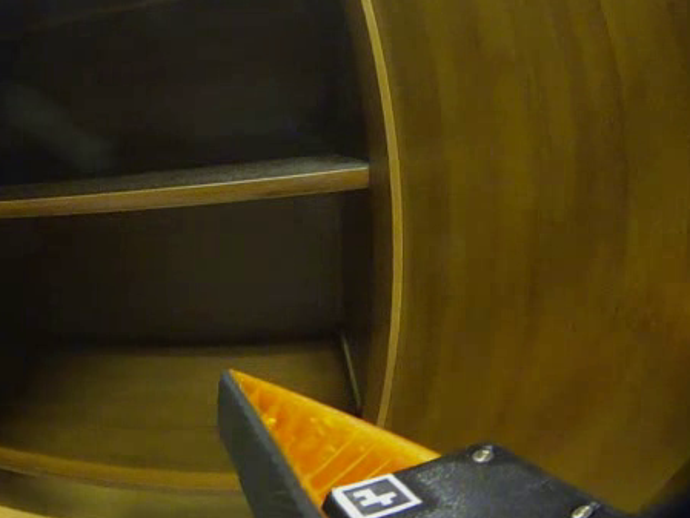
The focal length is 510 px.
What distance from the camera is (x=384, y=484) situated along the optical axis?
0.091 meters

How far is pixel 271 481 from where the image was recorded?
11.1 cm

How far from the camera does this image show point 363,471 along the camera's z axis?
0.109 m

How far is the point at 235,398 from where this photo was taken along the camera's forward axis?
0.475ft

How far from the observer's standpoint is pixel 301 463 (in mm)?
113
